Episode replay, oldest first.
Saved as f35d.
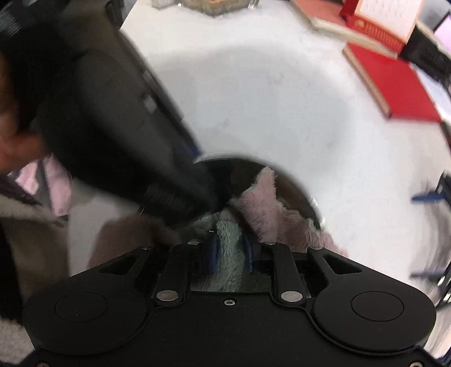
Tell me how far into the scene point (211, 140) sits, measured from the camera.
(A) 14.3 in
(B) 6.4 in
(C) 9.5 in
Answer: C
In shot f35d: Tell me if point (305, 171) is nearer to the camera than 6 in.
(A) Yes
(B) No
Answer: B
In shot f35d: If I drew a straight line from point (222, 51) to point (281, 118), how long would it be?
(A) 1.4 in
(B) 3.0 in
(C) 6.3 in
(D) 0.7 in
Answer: C
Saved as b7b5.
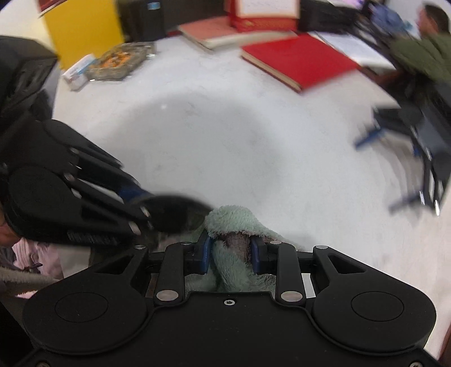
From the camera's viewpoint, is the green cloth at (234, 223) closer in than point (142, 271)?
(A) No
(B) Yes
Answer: A
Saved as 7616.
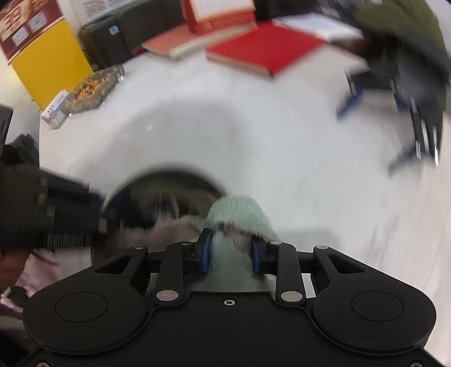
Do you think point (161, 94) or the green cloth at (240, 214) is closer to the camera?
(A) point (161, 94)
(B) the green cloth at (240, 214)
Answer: B
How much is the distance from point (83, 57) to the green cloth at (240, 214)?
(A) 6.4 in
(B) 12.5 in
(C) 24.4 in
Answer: C
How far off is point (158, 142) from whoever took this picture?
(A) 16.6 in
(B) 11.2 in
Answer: B
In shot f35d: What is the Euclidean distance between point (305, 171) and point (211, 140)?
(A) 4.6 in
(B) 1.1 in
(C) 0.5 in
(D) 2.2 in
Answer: A
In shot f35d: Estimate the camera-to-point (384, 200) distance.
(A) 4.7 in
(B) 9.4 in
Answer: B
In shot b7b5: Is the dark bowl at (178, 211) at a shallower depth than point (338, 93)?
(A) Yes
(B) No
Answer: A
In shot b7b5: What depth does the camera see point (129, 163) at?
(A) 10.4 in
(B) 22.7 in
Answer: A
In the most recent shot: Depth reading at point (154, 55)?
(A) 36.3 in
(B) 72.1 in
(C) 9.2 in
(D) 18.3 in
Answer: D
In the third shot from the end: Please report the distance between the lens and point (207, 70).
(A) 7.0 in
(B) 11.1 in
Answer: B
